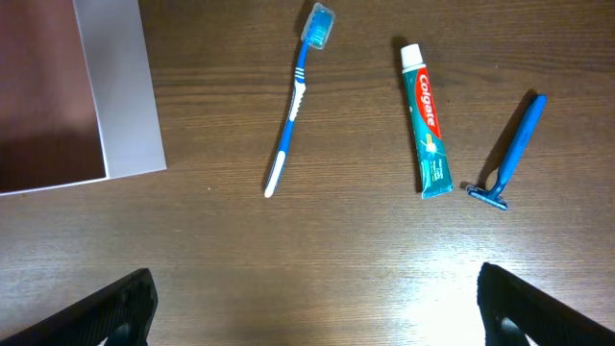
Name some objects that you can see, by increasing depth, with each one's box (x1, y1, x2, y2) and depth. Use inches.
blue disposable razor: [466, 95, 547, 210], 11.5 in
blue white toothbrush: [264, 3, 334, 198], 11.6 in
toothpaste tube: [401, 44, 454, 199], 12.0 in
open cardboard box: [0, 0, 166, 195], 12.8 in

